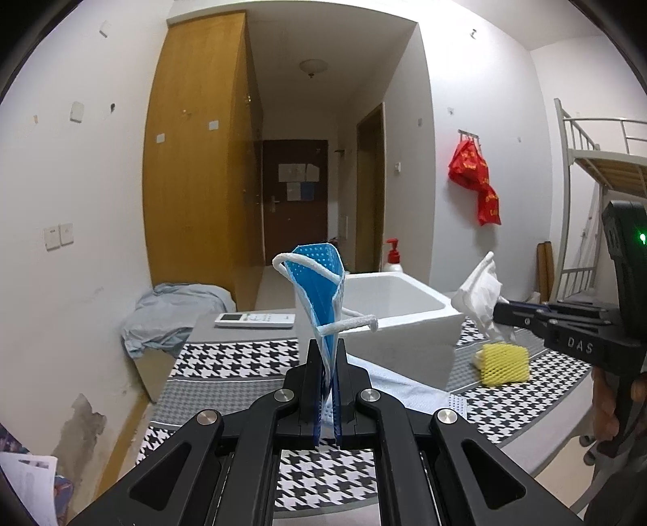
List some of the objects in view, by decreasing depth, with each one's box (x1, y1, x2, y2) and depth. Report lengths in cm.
brown door: [262, 140, 328, 265], 368.4 cm
brown door: [355, 105, 385, 273], 287.7 cm
red plastic bag: [449, 138, 501, 226], 125.7 cm
wooden wardrobe: [142, 13, 263, 310], 123.8 cm
gray cloth: [122, 283, 236, 358], 106.0 cm
white remote control: [215, 313, 295, 329], 56.1 cm
yellow sponge: [474, 343, 530, 386], 33.9 cm
gray cloth: [151, 378, 283, 427], 31.3 cm
white plastic basin: [295, 272, 465, 389], 24.1 cm
white face mask: [273, 243, 378, 399], 8.5 cm

